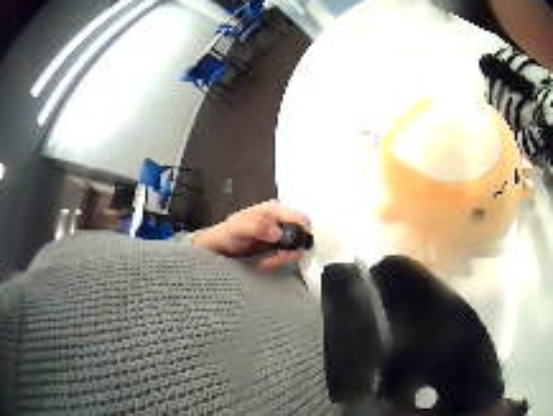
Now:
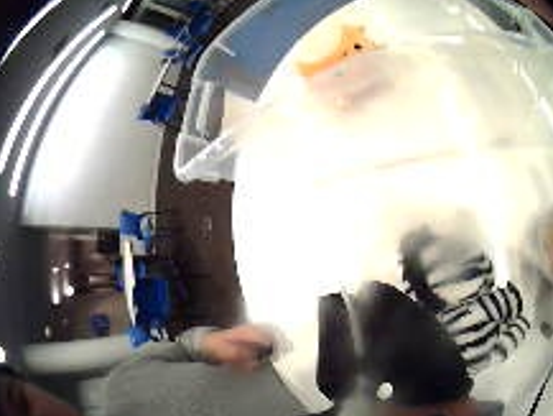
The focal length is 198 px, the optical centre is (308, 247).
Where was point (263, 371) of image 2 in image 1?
[277, 270]
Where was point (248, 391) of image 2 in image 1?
[253, 278]
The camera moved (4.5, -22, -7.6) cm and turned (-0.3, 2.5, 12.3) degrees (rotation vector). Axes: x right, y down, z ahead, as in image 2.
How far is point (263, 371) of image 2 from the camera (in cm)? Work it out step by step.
Same point in image 1: (277, 270)
Lens distortion: too large to triangulate
Depth by eye ~ 37.0 cm
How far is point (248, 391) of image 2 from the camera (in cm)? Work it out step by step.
Same point in image 1: (253, 278)
Lens distortion: too large to triangulate
Depth by eye ~ 30.7 cm
